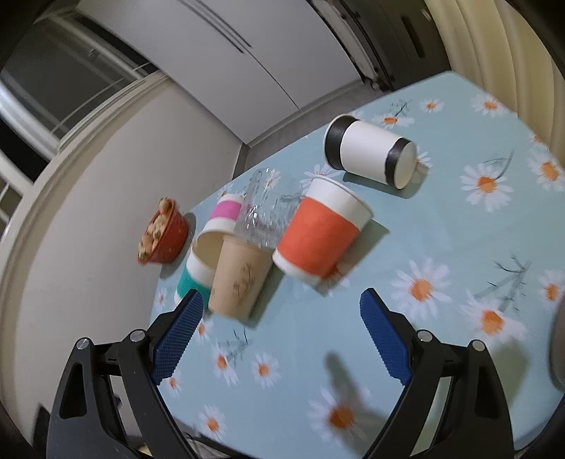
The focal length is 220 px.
The camera depth at the orange-banded cup @ 330,215 is 179 mm.
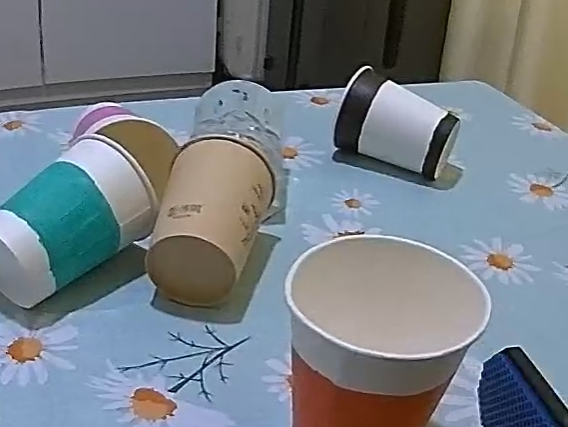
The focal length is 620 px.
The camera depth at the teal-banded cup @ 93,204 is 330 mm.
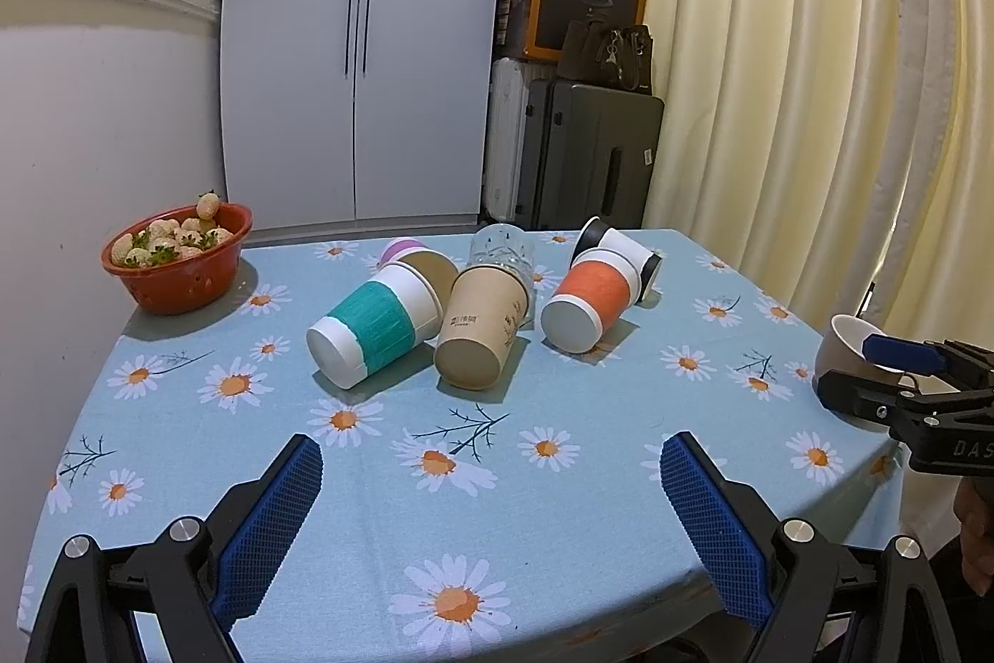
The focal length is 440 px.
The camera depth at the teal-banded cup @ 394,312 is 322 mm.
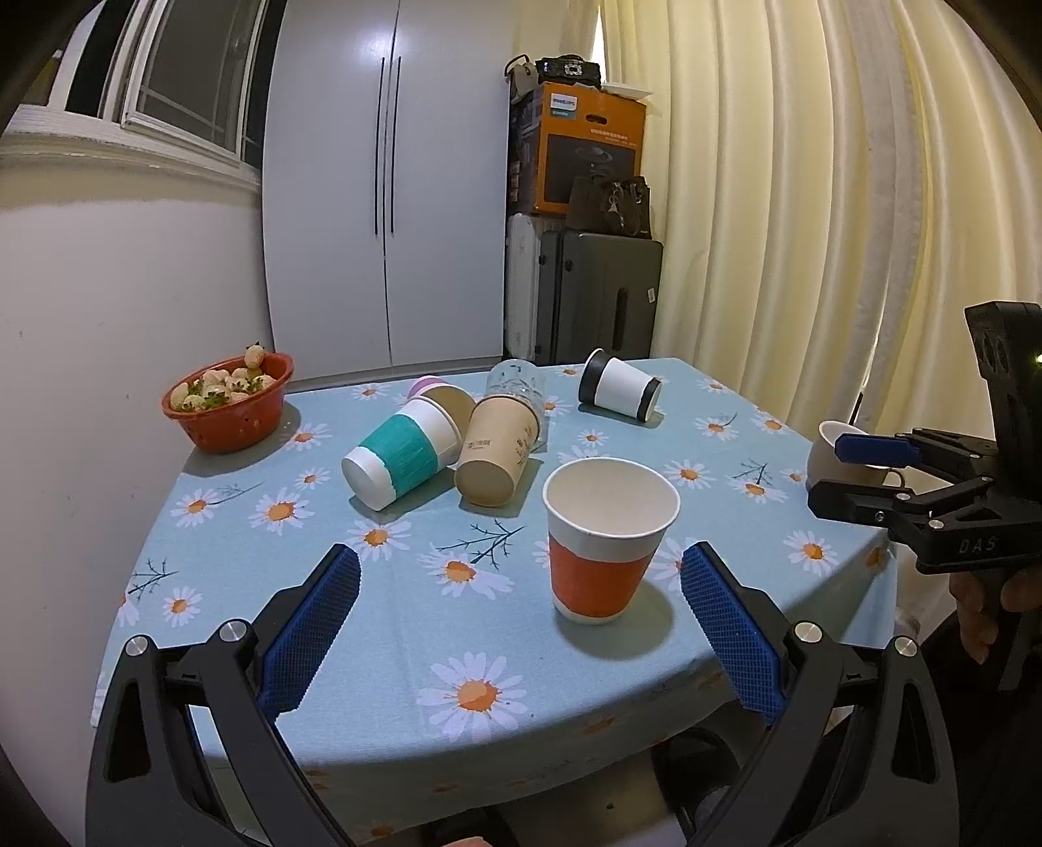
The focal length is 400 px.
The camera depth at the teal-banded cup @ 417,442 is 327 mm.
